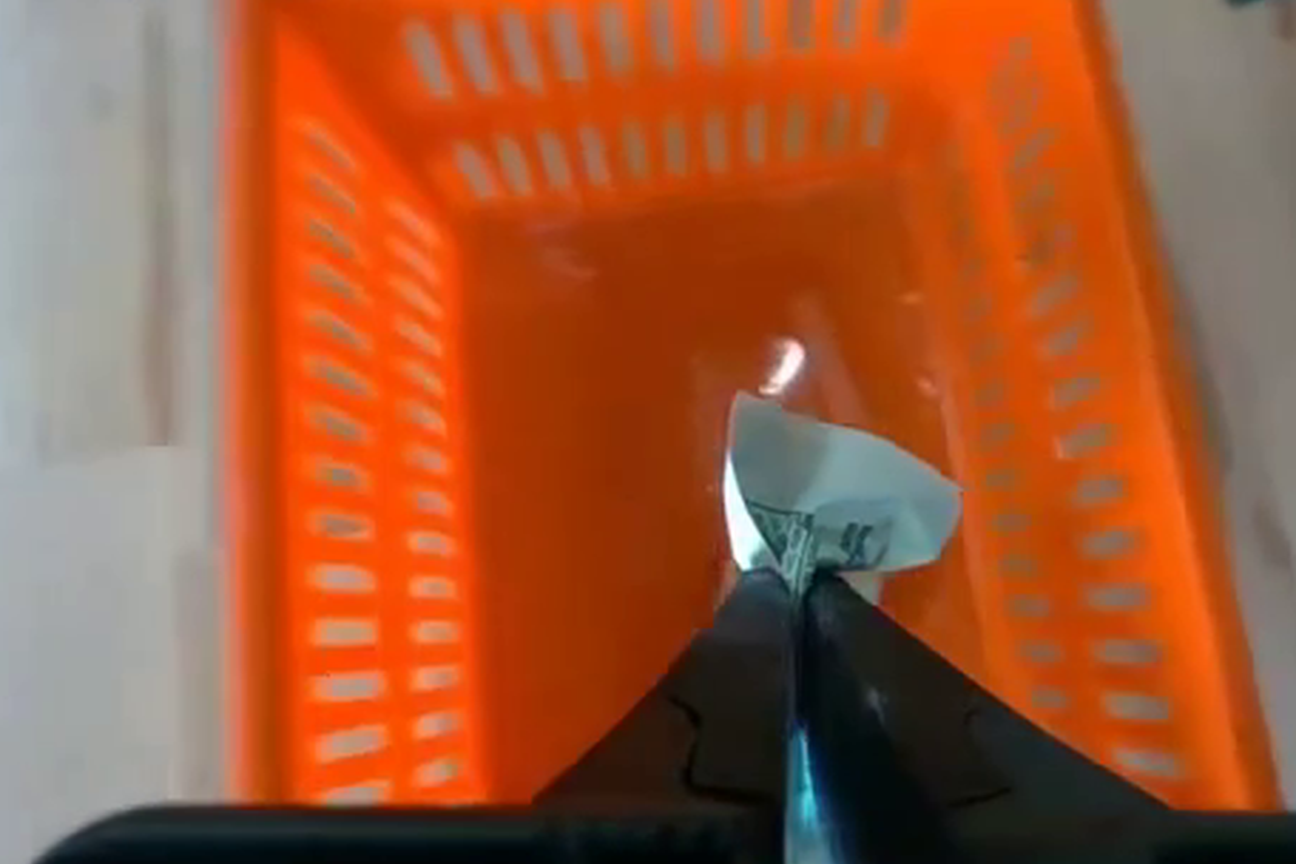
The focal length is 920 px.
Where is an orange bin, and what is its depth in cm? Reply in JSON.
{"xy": [652, 177], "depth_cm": 16.8}
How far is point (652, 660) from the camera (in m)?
0.159
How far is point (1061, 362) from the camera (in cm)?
12.7
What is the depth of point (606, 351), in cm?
17.0
